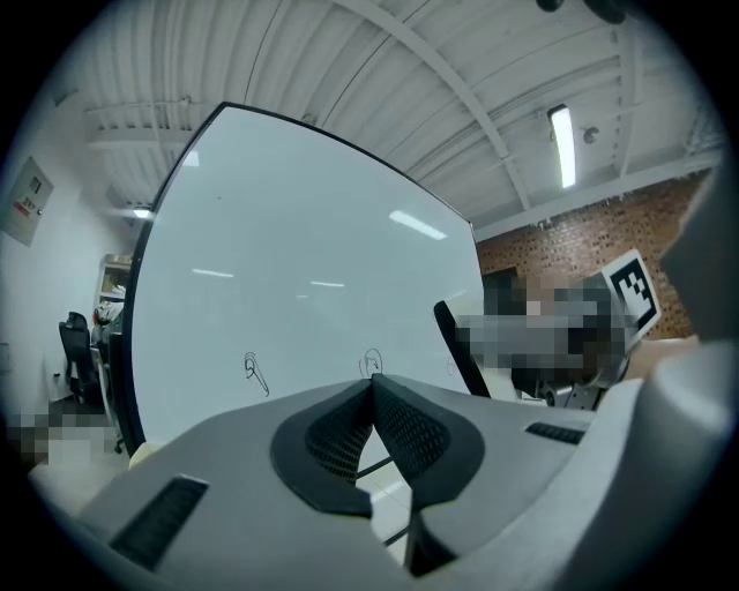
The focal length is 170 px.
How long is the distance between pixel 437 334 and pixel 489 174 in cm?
225.0

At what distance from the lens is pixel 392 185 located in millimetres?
499

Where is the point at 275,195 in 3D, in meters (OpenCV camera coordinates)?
(-0.182, -0.190, 0.283)

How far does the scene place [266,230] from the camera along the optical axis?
268 millimetres

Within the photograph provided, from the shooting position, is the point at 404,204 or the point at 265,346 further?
the point at 404,204

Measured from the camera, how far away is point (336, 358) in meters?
0.307

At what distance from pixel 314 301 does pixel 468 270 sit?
68.7 centimetres

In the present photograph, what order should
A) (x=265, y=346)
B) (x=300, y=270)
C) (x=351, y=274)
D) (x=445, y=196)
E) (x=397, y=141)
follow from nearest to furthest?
(x=265, y=346)
(x=300, y=270)
(x=351, y=274)
(x=397, y=141)
(x=445, y=196)

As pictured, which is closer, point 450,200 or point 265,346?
point 265,346

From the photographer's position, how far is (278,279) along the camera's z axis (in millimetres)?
271

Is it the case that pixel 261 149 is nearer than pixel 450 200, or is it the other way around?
pixel 261 149

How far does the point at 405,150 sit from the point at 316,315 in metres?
1.891

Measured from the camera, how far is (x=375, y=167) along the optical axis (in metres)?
0.470

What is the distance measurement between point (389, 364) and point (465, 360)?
281 mm

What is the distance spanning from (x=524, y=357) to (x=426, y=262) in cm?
46.6

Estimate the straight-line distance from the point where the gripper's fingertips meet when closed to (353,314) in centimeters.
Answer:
24.0

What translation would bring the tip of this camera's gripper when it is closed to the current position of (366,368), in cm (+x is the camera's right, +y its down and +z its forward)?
(-1.6, 10.0, 23.0)

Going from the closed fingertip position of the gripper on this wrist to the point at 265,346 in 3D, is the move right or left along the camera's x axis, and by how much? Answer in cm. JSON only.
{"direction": "left", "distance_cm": 17.1}

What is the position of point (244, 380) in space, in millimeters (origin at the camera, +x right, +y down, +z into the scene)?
(-188, 129, 211)

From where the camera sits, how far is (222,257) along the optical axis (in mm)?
220

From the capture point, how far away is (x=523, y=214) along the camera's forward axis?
6.472 feet

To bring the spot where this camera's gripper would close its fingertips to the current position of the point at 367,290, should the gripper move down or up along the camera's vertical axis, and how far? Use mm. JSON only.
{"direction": "up", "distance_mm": 62}

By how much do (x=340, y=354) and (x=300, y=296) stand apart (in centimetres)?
13.0

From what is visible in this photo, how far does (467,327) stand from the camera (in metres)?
0.117

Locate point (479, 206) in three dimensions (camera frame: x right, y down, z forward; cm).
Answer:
(162.3, -131.4, 217.7)

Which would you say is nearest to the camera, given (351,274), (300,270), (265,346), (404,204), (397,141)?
(265,346)

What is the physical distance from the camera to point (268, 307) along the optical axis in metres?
0.254
